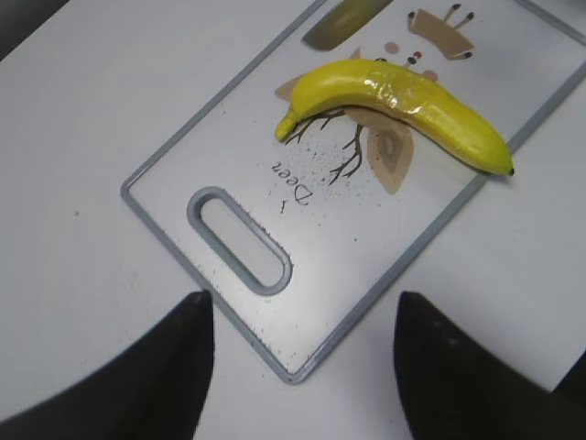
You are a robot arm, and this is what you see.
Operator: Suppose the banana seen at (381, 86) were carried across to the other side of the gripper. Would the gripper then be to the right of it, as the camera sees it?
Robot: Yes.
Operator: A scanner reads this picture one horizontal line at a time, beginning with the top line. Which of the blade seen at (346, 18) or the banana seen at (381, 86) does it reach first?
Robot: The blade.
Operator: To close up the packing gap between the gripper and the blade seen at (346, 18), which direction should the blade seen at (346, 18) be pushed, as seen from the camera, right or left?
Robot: Left.
